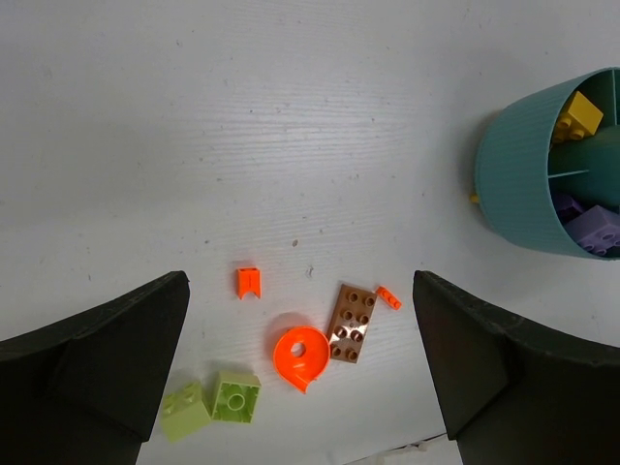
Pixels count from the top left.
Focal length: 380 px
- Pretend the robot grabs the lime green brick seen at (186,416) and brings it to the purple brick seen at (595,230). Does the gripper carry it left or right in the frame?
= right
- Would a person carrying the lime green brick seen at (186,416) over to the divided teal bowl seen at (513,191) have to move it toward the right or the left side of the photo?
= right
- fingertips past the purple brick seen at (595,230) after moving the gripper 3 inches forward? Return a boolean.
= False
